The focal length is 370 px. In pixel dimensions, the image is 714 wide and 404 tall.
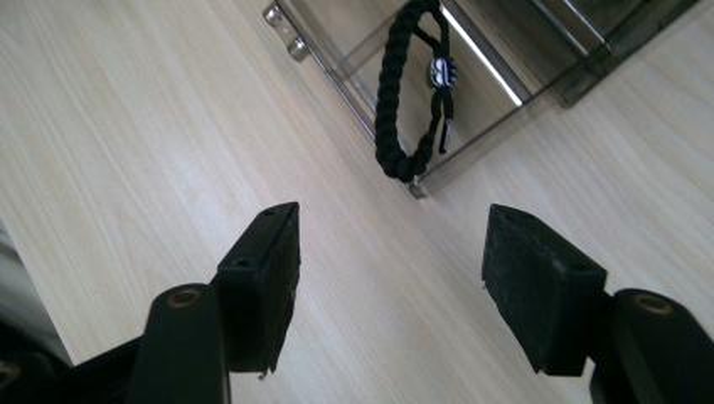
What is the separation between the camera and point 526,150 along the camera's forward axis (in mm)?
199

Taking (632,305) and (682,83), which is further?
(682,83)

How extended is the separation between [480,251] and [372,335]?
2.91 inches

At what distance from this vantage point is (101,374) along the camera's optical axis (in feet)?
0.198

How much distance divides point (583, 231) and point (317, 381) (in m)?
0.163

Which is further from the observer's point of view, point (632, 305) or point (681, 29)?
point (681, 29)

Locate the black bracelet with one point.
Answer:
(413, 101)

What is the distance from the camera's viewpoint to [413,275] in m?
0.199

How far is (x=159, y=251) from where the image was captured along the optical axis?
0.717ft

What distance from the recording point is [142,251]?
22.0 centimetres

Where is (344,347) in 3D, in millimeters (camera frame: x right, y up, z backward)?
(-7, -80, -200)

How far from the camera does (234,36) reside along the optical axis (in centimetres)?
22.9

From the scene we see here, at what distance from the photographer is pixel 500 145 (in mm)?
201

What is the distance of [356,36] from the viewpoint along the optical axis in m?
0.218

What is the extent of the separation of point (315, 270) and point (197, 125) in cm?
11.5

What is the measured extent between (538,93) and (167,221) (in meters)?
0.226

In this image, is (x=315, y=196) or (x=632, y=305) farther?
(x=315, y=196)

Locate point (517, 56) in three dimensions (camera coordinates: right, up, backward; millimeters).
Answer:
(90, 81, -204)
